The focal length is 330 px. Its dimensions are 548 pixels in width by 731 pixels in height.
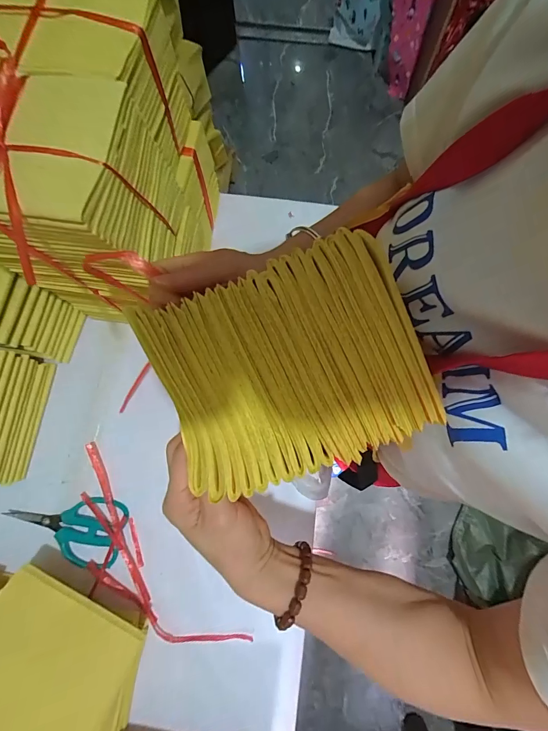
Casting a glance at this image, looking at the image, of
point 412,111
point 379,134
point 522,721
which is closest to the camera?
point 522,721

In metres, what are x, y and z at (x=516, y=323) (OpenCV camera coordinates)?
(0.113, -0.019, 0.151)

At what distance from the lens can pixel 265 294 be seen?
18.0cm

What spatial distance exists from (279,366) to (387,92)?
2.217 m

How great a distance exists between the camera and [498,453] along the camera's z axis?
16.6 cm

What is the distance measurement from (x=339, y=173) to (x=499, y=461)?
68.69 inches

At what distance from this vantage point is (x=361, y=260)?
17.8 centimetres

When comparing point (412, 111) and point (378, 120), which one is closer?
point (412, 111)

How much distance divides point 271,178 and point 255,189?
0.341 ft

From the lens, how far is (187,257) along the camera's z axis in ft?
0.846

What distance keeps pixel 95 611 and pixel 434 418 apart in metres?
0.411

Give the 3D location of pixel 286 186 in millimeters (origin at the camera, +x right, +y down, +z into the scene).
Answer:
(65, -892, 1627)

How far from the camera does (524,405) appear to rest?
158 mm

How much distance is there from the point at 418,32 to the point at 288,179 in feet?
2.707

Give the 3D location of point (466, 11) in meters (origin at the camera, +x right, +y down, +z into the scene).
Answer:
(0.782, -1.431, 1.301)

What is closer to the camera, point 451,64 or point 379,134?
point 451,64

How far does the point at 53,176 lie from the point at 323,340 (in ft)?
0.735

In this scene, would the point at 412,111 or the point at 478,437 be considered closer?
the point at 478,437

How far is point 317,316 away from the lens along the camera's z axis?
18.0cm

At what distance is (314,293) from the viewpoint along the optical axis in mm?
180

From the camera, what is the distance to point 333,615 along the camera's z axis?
231 mm

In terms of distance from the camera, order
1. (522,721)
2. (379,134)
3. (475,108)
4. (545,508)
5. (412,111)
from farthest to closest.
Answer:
(379,134) → (412,111) → (522,721) → (475,108) → (545,508)

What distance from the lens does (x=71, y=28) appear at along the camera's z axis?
267mm
